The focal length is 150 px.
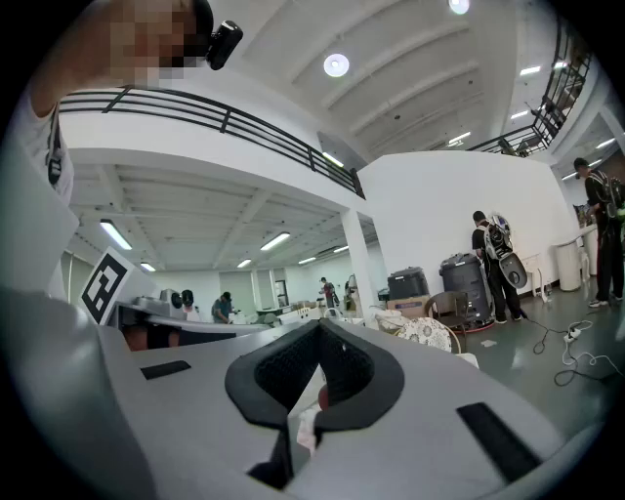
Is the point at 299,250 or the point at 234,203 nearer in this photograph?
the point at 234,203

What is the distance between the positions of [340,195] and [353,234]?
698 millimetres

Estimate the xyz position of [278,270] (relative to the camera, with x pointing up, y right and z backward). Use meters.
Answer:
(-0.951, -1.603, -6.102)

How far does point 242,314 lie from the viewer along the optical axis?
4944 mm

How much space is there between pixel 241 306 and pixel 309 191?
5.383 metres

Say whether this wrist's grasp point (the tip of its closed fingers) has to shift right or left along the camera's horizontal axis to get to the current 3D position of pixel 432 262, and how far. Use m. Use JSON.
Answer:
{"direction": "right", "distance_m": 2.040}

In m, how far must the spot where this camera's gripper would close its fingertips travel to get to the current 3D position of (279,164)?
1.895

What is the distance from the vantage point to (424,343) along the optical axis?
796 mm

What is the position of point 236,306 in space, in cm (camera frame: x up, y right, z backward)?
(-225.2, -311.9, -513.7)

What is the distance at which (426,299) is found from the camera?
161.3 cm

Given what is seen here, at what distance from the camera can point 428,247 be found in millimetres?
2271

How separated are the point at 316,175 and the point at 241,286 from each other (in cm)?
526.1

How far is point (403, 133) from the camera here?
4298 mm

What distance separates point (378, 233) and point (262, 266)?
463.9cm

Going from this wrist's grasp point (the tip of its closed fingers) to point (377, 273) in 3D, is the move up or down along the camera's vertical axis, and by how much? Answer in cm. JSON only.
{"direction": "down", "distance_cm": 89.5}

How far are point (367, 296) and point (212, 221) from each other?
9.741 ft

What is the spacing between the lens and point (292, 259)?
5.857 meters

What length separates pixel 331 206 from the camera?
2301 millimetres

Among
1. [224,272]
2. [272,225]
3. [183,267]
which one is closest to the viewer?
[272,225]

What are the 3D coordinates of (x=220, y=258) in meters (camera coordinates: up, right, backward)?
(-0.293, -2.922, -3.999)

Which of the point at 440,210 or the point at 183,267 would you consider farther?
the point at 183,267

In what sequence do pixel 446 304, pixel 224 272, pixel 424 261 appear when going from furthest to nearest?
pixel 224 272 > pixel 424 261 > pixel 446 304

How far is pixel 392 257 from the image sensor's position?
278.1 centimetres

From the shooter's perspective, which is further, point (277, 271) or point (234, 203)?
point (277, 271)

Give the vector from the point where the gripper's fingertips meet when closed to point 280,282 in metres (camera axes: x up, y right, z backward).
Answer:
(-1.386, -1.503, -5.919)

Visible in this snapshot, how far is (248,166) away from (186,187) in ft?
3.171

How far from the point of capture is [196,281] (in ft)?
14.696
